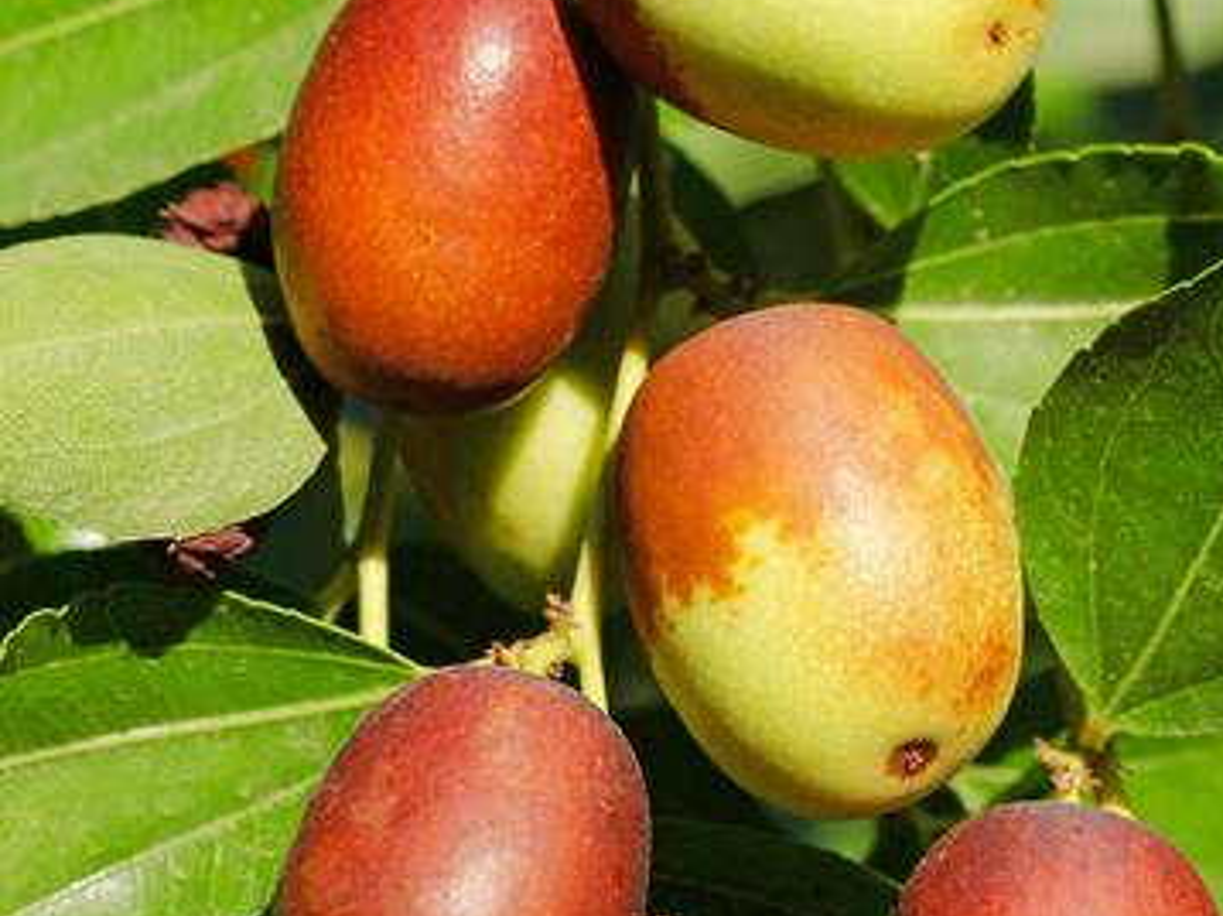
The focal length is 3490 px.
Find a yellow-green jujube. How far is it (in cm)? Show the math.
Pixel: (821, 558)
Endpoints: (746, 319), (896, 804)
Apparent size = √((896 − 746)² + (804 − 319)²) = 508 px
Physical size ≈ 3.3 cm
Distance from the camera = focal length × physical size ÷ apparent size = 3490 × 3.3 ÷ 508 = 22.7 cm
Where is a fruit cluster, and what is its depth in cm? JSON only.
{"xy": [725, 579], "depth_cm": 22.5}
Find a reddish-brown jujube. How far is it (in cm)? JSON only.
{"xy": [449, 186], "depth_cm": 23.0}
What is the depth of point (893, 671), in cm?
22.3
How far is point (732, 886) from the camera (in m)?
0.253
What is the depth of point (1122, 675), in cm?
24.5
